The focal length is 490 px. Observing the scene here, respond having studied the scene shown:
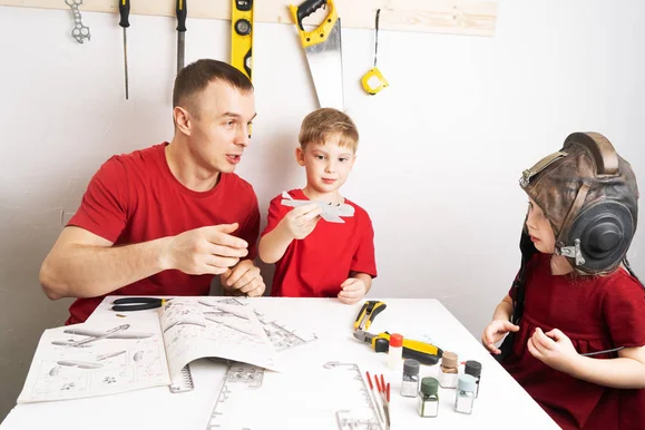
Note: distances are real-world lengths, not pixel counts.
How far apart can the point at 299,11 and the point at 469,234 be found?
1108 mm

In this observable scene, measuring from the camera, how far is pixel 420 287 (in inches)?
82.0

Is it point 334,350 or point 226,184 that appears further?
point 226,184

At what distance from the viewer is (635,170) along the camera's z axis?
2056 mm

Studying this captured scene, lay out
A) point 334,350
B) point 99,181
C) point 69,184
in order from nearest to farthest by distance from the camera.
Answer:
point 334,350, point 99,181, point 69,184

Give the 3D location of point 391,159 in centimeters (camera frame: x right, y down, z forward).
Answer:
(27, -22, 195)

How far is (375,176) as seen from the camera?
196 centimetres

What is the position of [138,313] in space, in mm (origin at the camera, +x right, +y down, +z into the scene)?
(-459, 246, 1231)

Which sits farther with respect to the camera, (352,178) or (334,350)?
(352,178)

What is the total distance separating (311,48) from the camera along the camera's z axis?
1.80 m

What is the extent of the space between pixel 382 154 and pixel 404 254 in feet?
1.40

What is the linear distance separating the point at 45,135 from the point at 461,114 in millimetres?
1565

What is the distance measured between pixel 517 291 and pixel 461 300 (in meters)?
0.63

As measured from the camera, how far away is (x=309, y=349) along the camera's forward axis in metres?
1.09

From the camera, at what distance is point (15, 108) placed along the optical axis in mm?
1737

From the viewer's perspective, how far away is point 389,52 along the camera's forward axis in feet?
6.13

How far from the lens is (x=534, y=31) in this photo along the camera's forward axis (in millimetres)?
1930

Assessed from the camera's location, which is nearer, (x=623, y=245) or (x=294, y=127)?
(x=623, y=245)

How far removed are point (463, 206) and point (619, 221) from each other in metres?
0.90

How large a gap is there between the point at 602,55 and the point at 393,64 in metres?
0.85

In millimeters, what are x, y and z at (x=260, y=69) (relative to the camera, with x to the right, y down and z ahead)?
(-231, -538, 1825)

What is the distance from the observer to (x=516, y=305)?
1491 mm

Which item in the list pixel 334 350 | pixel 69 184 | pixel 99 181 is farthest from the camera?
pixel 69 184
